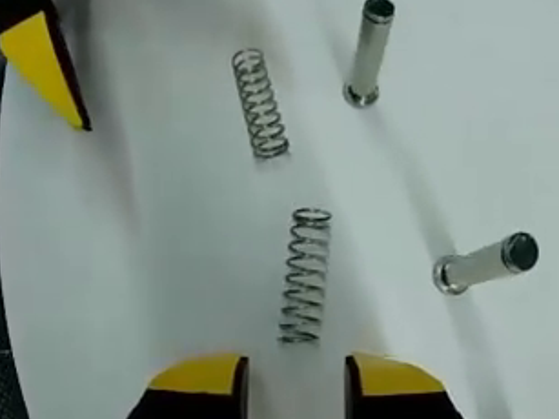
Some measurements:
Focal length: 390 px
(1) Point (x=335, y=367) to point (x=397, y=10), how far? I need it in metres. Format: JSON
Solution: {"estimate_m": 0.187}
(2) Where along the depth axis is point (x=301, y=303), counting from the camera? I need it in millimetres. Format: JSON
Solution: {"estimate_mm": 148}
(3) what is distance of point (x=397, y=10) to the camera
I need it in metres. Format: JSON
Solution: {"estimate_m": 0.191}
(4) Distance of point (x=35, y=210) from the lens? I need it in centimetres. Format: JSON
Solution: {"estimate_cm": 16.9}
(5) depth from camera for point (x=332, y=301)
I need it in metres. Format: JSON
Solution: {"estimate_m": 0.148}
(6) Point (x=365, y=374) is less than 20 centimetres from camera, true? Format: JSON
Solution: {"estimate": true}
